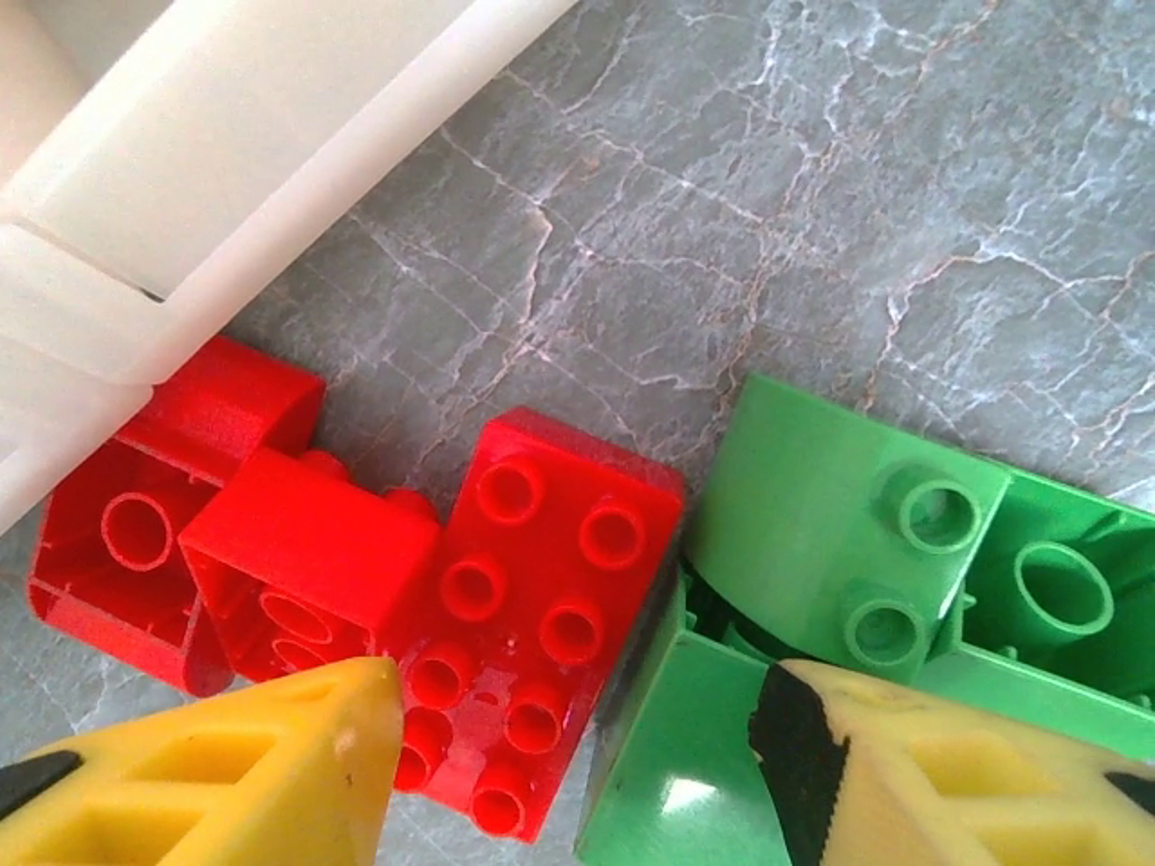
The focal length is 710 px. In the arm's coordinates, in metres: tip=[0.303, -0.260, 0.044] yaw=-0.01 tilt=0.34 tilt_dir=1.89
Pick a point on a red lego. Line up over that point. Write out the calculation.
Red lego: pixel (563, 522)
Going straight down, the gripper lands at: (586, 662)
Error right in the image ~ -0.003 m
Error up in the image ~ 0.020 m
Image right, in the arm's axes = (cos(yaw), sin(yaw)) = (cos(-0.01), sin(-0.01)) = (1.000, -0.010)
Image up, in the arm's axes = (-sin(yaw), cos(yaw)) = (0.010, 1.000)
Move = error right * image right + error up * image up = -0.003 * (1.000, -0.010) + 0.020 * (0.010, 1.000) = (-0.003, 0.020) m
Target = tip + move = (0.303, -0.260) + (-0.003, 0.020) = (0.300, -0.240) m
Distance to move = sqrt((-0.003)**2 + 0.020**2) = 0.02022 m
Lined up before the move (within 0.02 m)? 0.02022 >= 0.02, so no
